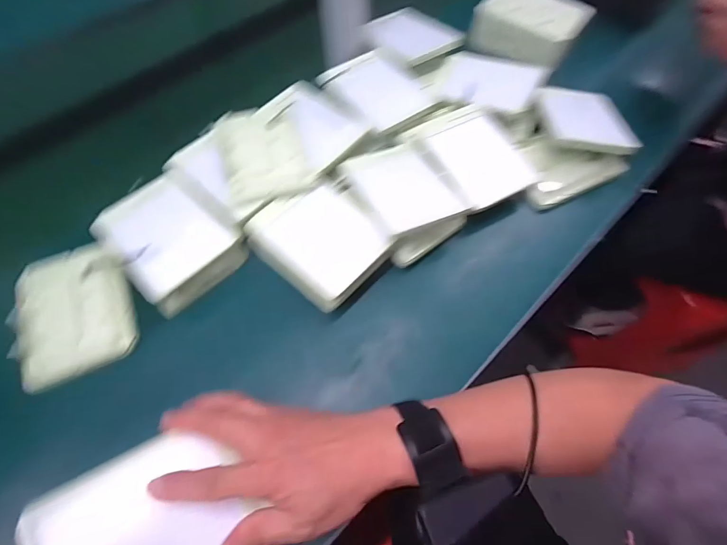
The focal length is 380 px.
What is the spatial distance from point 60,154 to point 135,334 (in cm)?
42.5

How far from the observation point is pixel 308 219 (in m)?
0.414

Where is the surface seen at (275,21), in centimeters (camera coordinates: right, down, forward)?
(-16.7, -47.7, 72.0)

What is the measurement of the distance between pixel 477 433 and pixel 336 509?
0.383 feet

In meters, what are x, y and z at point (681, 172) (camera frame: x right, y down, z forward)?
(0.578, -0.182, 0.689)

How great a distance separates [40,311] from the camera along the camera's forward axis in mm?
388

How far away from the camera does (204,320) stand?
417 millimetres

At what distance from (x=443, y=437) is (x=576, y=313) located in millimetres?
834

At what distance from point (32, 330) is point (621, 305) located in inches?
41.37

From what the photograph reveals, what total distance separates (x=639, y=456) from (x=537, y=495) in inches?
21.56

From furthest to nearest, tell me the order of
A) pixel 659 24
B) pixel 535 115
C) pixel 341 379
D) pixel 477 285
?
pixel 659 24 > pixel 535 115 > pixel 477 285 > pixel 341 379

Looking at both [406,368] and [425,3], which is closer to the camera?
[406,368]

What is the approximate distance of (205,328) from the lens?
1.364ft

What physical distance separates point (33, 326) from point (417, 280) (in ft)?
1.311

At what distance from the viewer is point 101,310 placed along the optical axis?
39.3cm

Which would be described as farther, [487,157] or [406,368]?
[487,157]

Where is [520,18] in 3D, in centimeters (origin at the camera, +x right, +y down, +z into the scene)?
(22.2, -35.8, 53.4)

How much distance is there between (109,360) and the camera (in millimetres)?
373

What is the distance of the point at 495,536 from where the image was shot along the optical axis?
1.340 ft

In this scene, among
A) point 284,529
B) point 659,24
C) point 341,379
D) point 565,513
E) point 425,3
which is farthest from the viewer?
point 425,3

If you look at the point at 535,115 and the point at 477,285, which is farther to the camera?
the point at 535,115

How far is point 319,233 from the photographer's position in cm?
40.7

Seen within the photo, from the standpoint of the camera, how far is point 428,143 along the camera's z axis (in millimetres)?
469
